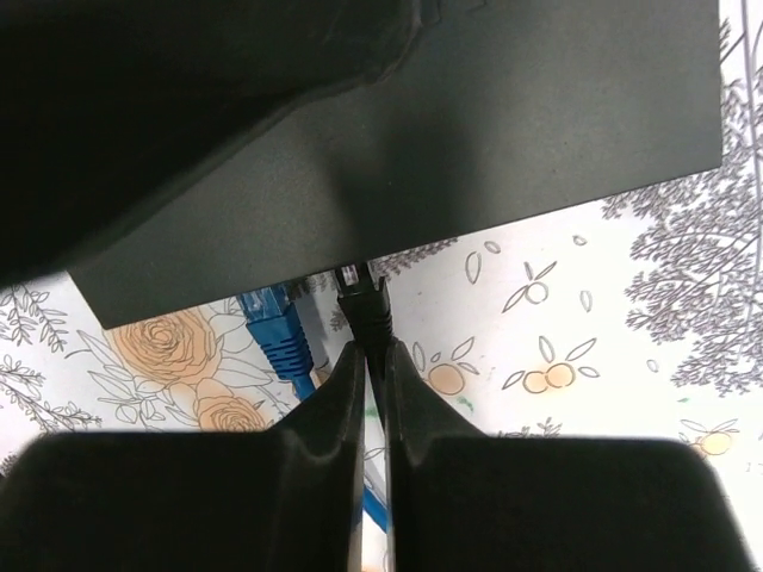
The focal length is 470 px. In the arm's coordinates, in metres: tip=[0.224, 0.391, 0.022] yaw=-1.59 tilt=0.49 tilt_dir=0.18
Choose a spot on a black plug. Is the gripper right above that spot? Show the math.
Black plug: at (367, 304)
Spot straight below the gripper: (379, 343)
Gap right in the picture: about -0.002 m
Gap up in the picture: about 0.019 m
Picture right, in the arm's axes = (cos(yaw), sin(yaw)) = (cos(-1.59), sin(-1.59)) = (-0.019, -1.000)
Picture up, in the arm's axes = (-sin(yaw), cos(yaw)) = (1.000, -0.019)
Move = gap right * picture right + gap up * picture up = -0.002 * (-0.019, -1.000) + 0.019 * (1.000, -0.019) = (0.019, 0.002) m
New position = tip + move = (0.224, 0.391) + (0.019, 0.002) = (0.243, 0.393) m
Length of the move = sqrt(0.019^2 + 0.002^2) = 0.019 m
Lined up (within 0.02 m)? 0.019 < 0.02, so yes
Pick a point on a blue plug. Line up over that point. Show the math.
Blue plug: at (275, 328)
Spot straight below the gripper: (379, 343)
Gap right in the picture: about -0.028 m
Gap up in the picture: about 0.012 m
Picture right, in the arm's axes = (cos(yaw), sin(yaw)) = (cos(-1.59), sin(-1.59)) = (-0.019, -1.000)
Picture up, in the arm's axes = (-sin(yaw), cos(yaw)) = (1.000, -0.019)
Move = gap right * picture right + gap up * picture up = -0.028 * (-0.019, -1.000) + 0.012 * (1.000, -0.019) = (0.013, 0.028) m
New position = tip + move = (0.224, 0.391) + (0.013, 0.028) = (0.237, 0.419) m
Length of the move = sqrt(0.013^2 + 0.028^2) = 0.031 m
Already lined up (within 0.02 m)? 0.031 >= 0.02, so no
